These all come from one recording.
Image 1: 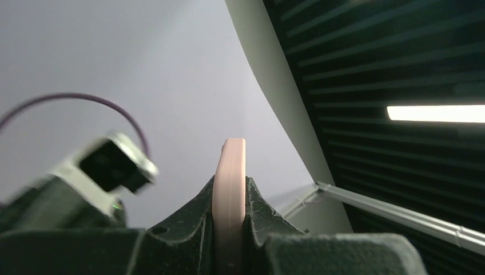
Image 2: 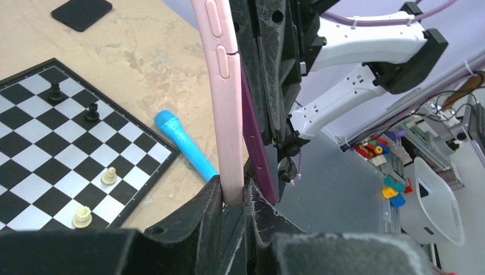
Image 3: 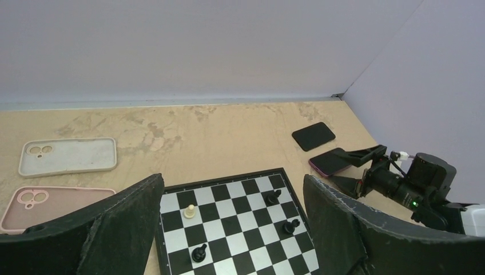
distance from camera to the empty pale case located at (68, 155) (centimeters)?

Approximately 47 cm

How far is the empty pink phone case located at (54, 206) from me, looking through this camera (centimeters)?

Approximately 41 cm

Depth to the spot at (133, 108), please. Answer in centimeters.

Approximately 59 cm

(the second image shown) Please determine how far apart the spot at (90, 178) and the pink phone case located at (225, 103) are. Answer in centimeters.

Approximately 42 cm

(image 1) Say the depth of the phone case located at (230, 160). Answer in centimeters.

Approximately 12 cm

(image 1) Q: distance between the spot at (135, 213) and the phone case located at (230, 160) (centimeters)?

Approximately 73 cm

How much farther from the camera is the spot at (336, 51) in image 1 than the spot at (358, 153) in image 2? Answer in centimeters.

108 cm

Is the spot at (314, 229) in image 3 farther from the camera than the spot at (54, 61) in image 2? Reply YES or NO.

NO

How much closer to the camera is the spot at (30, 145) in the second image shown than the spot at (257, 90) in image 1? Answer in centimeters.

50 cm

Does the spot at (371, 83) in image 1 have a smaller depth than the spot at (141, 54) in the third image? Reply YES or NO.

NO

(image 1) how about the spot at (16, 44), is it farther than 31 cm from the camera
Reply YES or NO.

YES

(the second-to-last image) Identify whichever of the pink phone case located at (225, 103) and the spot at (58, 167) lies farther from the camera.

The spot at (58, 167)

